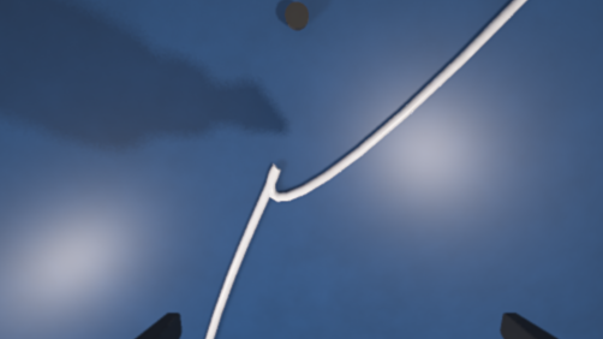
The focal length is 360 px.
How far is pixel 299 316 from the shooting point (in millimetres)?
309

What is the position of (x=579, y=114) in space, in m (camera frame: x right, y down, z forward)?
(0.213, -0.041, 0.264)

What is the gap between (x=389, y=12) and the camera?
0.815 feet

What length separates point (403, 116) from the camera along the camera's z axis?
0.849 ft

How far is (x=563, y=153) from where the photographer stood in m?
0.272

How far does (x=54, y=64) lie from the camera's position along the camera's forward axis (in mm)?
259

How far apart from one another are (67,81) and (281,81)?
150mm

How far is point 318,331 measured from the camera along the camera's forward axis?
0.313 m

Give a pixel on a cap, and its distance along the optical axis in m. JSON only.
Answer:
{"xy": [297, 16], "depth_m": 0.236}

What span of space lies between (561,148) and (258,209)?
9.52 inches

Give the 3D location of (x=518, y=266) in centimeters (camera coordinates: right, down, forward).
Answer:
(18.8, 8.4, 29.6)

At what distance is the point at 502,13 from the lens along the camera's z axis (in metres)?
0.243

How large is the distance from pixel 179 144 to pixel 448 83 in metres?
0.204

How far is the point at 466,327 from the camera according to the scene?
31.2 cm

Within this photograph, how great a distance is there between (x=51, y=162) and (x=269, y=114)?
0.551 feet
